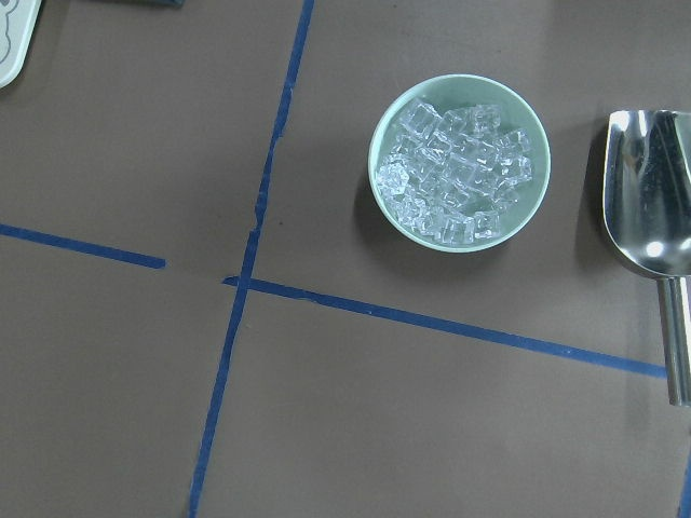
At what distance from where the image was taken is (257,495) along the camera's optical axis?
1.406 ft

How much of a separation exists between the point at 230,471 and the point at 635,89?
47.9 centimetres

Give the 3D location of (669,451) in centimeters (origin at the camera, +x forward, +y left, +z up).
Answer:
(41.2, -26.8, -16.1)

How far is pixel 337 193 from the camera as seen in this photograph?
43.7 cm

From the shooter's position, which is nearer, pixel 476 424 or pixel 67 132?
pixel 476 424

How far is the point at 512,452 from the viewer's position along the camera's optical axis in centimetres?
41.9

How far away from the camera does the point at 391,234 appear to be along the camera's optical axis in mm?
433

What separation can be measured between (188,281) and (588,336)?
0.347 m

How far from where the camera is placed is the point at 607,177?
0.398m

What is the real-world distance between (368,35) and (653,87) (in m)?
0.250

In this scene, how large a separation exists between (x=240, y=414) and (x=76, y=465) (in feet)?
0.504

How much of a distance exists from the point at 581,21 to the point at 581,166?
12.8 centimetres

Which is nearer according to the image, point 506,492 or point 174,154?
point 506,492

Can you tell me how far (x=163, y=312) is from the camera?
440 millimetres

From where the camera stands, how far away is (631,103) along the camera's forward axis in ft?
1.401

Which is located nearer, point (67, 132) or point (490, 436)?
point (490, 436)

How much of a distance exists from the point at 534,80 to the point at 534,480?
34.1cm

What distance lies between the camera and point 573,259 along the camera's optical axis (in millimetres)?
423

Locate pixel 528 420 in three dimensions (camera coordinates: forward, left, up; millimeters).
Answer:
(419, -153, -137)

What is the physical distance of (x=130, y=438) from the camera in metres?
0.437

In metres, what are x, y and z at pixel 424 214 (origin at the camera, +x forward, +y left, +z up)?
(0.397, -0.062, 0.034)
